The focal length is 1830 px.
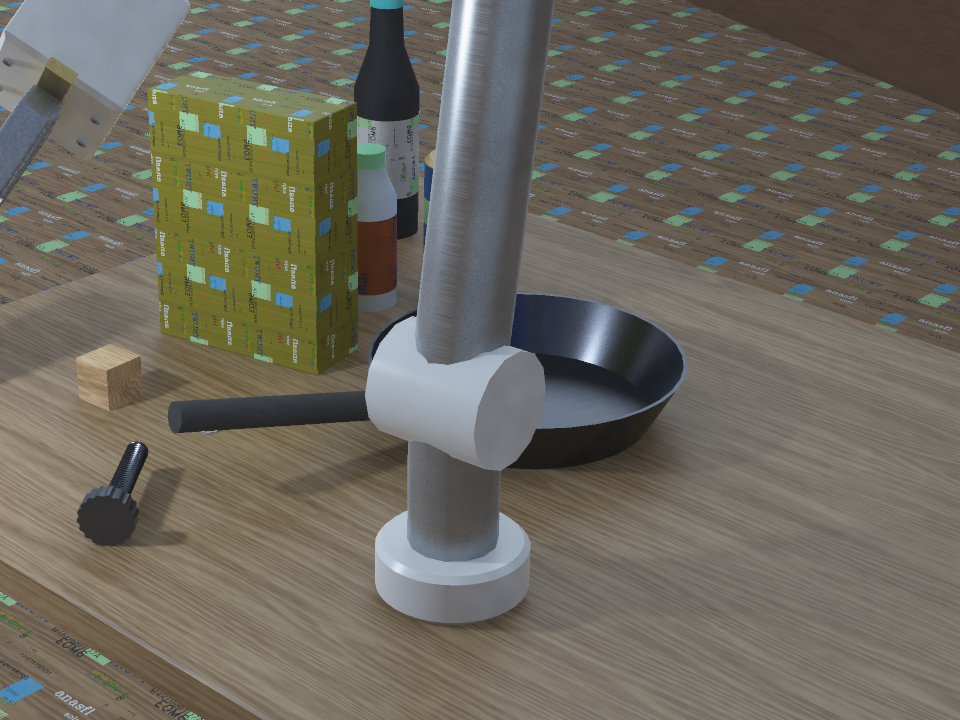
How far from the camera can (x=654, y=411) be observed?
1.315m

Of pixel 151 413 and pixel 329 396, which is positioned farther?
pixel 151 413

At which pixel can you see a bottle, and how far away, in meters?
(391,107), 1.650 meters

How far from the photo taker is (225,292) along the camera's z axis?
57.18 inches

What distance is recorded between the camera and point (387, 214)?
152.4 cm

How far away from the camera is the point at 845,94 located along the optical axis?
5.135 m

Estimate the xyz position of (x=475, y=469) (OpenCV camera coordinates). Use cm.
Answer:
(-0.3, 6.6, 110.1)

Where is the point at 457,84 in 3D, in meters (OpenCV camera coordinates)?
(-0.013, -0.155, 1.032)

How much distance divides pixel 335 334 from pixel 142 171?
308.1 cm

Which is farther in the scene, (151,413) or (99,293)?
(99,293)

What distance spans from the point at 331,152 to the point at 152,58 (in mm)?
621

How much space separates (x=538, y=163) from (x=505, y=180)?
3.519 metres

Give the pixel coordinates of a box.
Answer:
[256,219]

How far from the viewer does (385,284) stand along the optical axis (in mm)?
1549

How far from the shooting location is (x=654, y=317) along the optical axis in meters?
1.557

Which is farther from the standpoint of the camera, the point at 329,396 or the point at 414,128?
the point at 414,128

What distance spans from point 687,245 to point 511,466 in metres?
2.808

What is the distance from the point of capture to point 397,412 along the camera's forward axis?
3.578ft

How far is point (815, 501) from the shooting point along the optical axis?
1.275 m
